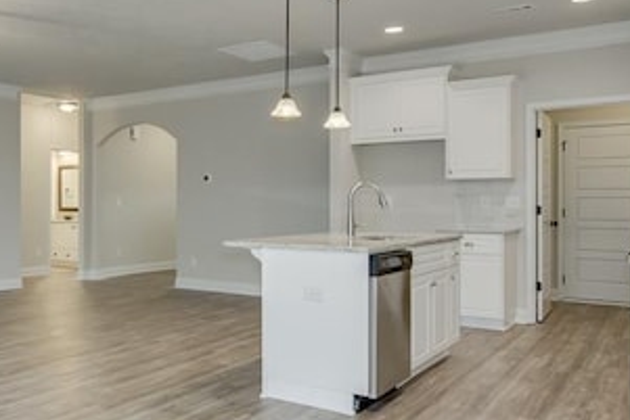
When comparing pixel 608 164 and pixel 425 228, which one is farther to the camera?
pixel 608 164

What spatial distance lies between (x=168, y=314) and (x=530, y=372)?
3.44 m

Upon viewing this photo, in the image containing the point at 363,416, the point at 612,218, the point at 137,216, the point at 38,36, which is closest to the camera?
the point at 363,416

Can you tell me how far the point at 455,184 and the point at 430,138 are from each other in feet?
1.82

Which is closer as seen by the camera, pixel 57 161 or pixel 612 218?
pixel 612 218

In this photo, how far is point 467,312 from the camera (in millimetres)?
6425

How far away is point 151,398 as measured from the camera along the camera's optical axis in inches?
150

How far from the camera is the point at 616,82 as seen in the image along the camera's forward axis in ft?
20.9

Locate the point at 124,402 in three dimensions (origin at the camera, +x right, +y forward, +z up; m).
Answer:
(-1.12, 3.70, -1.13)

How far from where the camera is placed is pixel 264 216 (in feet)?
26.5

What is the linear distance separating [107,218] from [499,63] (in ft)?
19.3

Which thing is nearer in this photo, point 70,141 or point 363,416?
point 363,416

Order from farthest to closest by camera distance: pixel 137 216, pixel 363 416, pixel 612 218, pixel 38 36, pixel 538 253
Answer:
pixel 137 216 → pixel 612 218 → pixel 538 253 → pixel 38 36 → pixel 363 416

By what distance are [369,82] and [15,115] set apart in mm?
4670

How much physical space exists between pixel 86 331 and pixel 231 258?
113 inches

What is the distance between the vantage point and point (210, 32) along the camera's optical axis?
5922mm

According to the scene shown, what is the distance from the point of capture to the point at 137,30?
5.70 metres

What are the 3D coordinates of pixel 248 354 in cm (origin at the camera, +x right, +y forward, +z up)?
(-54, 504, -111)

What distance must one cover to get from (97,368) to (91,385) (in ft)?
1.40

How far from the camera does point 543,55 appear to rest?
659cm

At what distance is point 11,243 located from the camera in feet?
26.7

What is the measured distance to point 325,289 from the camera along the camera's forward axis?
3.86 meters

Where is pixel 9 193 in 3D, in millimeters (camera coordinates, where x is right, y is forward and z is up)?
(-4049, 8047, 220)
